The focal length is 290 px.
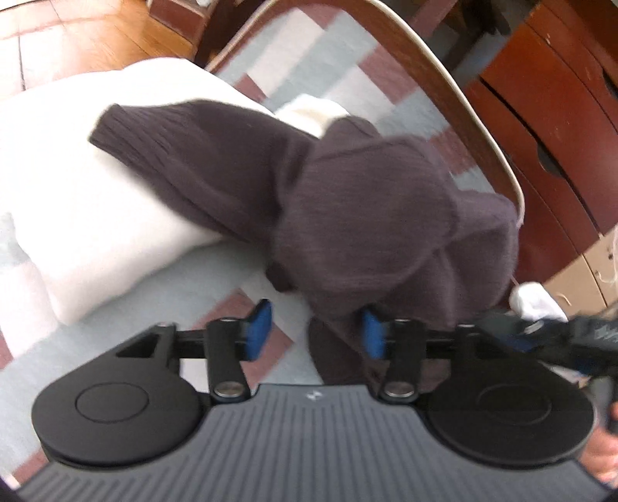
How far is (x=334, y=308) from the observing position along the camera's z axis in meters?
0.137

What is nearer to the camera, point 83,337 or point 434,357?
point 434,357

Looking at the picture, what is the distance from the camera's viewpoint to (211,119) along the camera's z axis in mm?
202

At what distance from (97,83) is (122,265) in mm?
216

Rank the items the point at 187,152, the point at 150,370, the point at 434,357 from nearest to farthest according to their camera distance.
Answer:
the point at 150,370, the point at 434,357, the point at 187,152

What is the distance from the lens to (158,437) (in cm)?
4.3

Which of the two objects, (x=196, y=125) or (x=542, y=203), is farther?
(x=542, y=203)

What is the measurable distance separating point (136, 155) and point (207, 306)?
0.461ft

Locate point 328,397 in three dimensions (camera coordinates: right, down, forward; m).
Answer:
(0.004, 0.035, 0.060)

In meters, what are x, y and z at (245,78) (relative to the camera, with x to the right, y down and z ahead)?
(-0.109, -0.277, 0.411)

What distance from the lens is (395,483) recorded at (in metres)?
0.035

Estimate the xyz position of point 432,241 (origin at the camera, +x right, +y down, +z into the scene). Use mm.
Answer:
(57, -2, 128)

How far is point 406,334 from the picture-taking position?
3.67 inches

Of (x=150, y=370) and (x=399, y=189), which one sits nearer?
(x=150, y=370)

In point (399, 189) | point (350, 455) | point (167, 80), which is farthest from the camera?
point (167, 80)

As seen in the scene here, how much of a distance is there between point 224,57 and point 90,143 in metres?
0.355

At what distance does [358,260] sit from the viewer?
0.443 feet

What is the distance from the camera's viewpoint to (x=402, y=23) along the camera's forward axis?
0.252m

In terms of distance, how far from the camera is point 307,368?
0.833ft

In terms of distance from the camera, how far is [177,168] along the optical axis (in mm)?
185

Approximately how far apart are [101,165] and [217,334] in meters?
0.175

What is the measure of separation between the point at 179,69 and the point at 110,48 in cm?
36.9

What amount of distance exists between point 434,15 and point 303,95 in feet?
0.723
